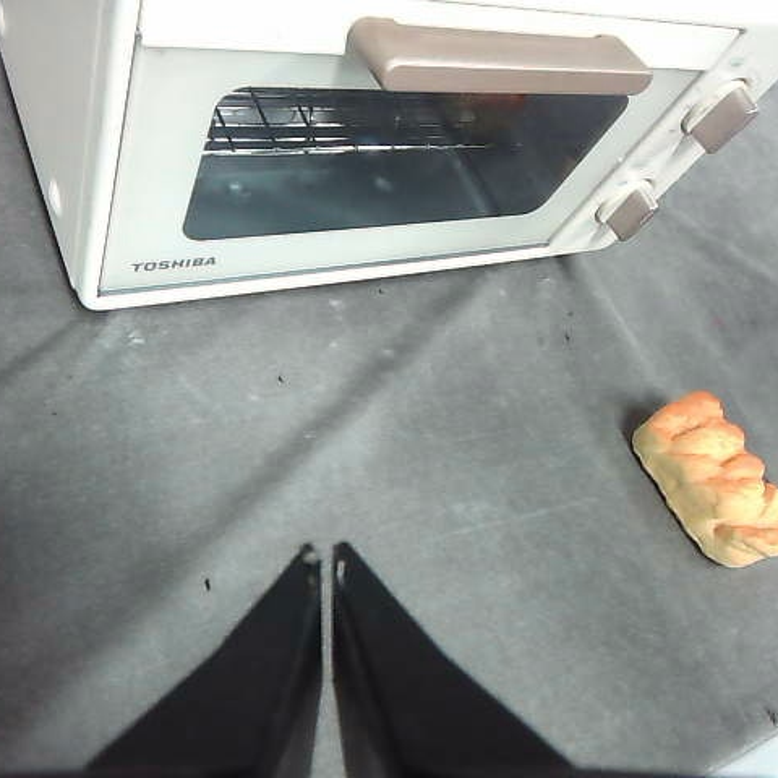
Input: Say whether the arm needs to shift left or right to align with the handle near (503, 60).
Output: Right
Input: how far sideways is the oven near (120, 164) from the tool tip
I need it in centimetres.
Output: 7.7cm to the left
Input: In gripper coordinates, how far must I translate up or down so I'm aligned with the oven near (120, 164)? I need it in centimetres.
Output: 5.4cm up
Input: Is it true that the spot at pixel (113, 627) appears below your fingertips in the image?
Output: Yes
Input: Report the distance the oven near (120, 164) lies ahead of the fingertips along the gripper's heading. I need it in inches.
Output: Around 6.7in
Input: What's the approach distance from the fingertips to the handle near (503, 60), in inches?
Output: Around 7.1in
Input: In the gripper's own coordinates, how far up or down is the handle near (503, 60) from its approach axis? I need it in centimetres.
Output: 9.0cm up
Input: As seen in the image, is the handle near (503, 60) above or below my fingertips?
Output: Above
